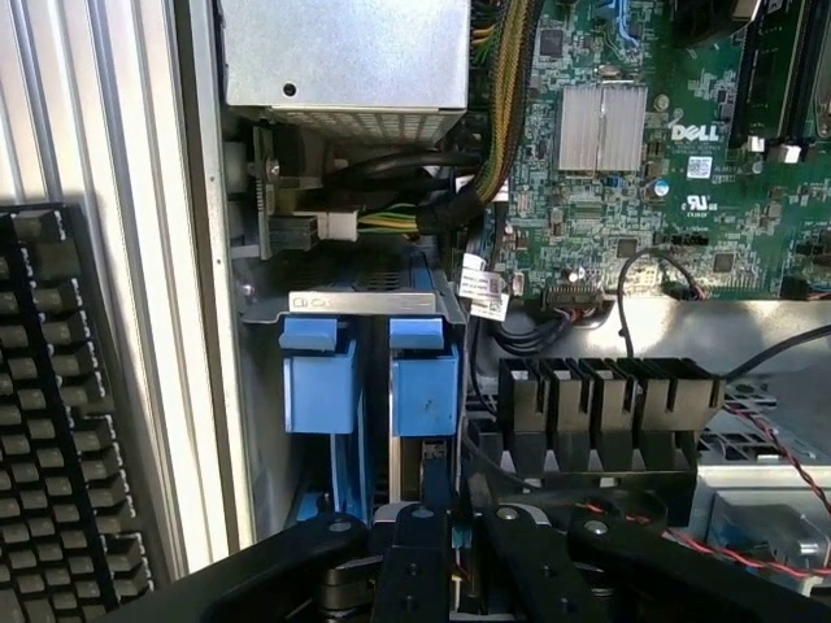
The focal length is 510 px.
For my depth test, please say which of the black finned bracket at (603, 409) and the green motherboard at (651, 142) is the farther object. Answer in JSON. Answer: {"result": "green motherboard"}
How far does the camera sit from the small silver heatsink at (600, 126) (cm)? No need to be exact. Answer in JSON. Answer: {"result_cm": 27}
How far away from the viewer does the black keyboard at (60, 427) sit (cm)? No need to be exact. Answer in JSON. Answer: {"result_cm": 31}
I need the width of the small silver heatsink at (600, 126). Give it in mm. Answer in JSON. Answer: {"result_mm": 45}
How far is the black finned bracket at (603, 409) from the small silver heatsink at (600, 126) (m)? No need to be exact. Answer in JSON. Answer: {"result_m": 0.15}
